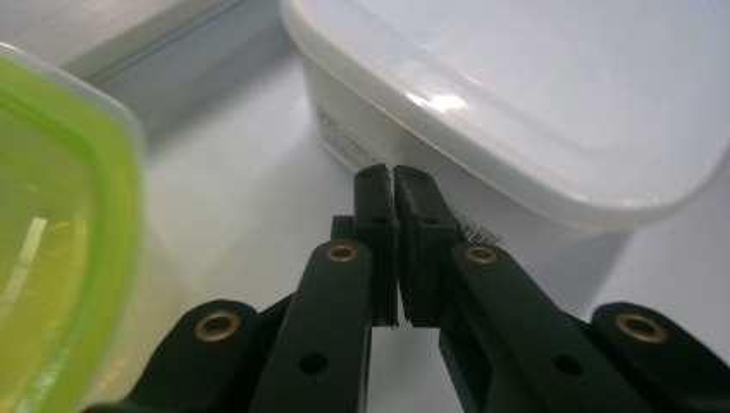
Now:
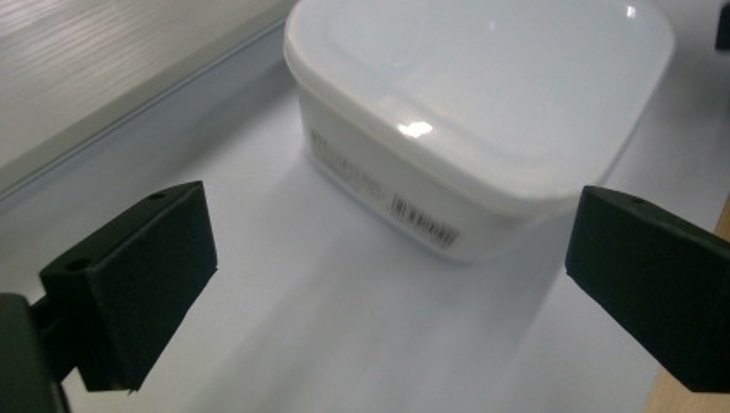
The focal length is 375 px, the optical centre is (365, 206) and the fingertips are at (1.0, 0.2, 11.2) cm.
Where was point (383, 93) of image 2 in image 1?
[405, 58]
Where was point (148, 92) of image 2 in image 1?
[134, 43]
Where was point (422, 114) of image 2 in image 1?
[452, 84]
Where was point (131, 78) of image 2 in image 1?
[115, 25]
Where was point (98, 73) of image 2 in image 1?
[80, 15]
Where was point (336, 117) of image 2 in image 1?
[342, 93]
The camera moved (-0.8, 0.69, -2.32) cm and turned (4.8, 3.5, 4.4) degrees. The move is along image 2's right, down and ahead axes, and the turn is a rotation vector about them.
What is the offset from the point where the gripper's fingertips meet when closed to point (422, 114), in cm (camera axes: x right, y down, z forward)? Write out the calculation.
In image 1: (452, 84)
Lens distortion: small
Corrected for the turn = (452, 84) rotated by (-4.8, -3.5, -4.4) degrees = (418, 114)
Disparity in x = 418 − 422 = -4 px, too small to triangulate
Estimated depth ≈ 11.0 cm
Right of the camera = (x − centre x) × depth ÷ focal length = (422 − 365) × 11.0 ÷ 375 = 1.7 cm
Down from the camera = (y − centre y) × depth ÷ focal length = (114 − 206) × 11.0 ÷ 375 = -2.7 cm
Offset = (right, down, depth) − fingertips = (1.7, -2.7, 11.0) − (1.0, 0.2, 11.2) = (0.7, -2.9, -0.2) cm
Would closing now pinch that exact spot? no
